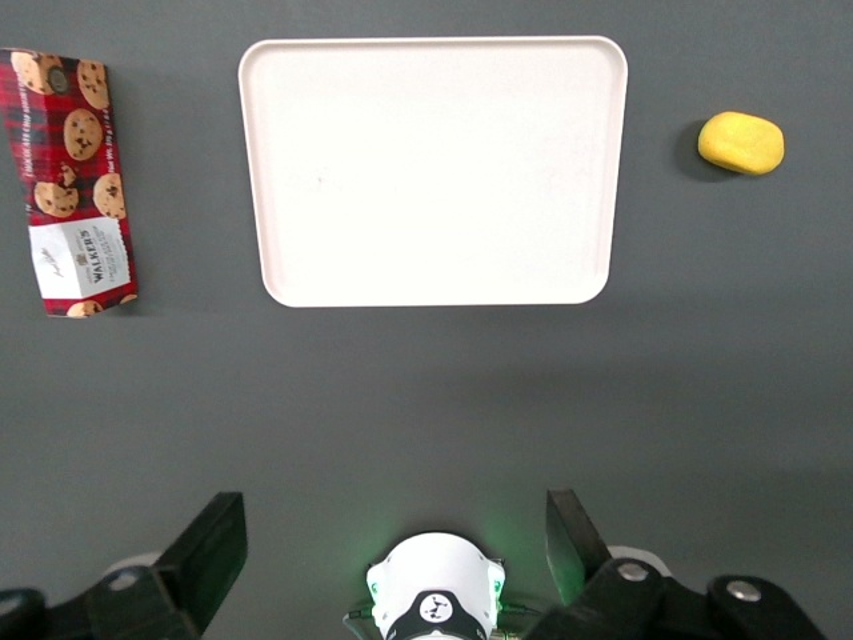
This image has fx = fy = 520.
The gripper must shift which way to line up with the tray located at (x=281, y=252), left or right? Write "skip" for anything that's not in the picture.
left
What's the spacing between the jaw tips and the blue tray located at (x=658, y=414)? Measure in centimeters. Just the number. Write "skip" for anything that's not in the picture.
skip
